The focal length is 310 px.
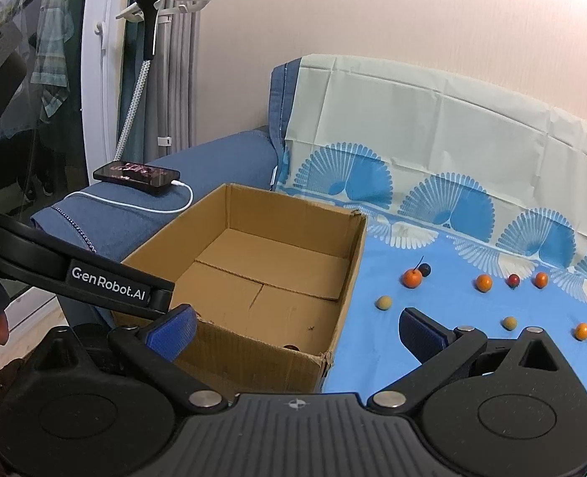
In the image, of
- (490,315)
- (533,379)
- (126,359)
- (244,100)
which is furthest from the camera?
(244,100)

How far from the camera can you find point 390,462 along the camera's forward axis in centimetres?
3.9

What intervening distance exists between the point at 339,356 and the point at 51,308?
1.127 m

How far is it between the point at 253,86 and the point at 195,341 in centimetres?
97.3

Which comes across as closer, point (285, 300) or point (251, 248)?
point (285, 300)

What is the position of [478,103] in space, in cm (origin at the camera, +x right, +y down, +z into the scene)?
(47.9, -35.0, 65.5)

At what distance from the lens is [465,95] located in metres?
0.661

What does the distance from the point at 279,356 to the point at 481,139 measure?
28.92 inches

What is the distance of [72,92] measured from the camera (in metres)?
1.033

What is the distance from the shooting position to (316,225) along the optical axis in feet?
1.945

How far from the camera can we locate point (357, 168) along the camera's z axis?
0.812 meters

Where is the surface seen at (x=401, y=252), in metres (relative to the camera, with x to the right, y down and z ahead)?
(0.247, 0.033, 0.686)

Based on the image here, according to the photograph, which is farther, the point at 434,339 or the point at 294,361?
the point at 294,361

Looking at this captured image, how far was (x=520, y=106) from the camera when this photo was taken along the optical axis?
24.09 inches

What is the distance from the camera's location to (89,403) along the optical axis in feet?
0.158

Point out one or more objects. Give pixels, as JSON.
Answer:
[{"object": "cardboard box", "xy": [345, 289]}]

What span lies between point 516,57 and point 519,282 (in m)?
0.666

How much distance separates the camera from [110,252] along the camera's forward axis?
378 millimetres
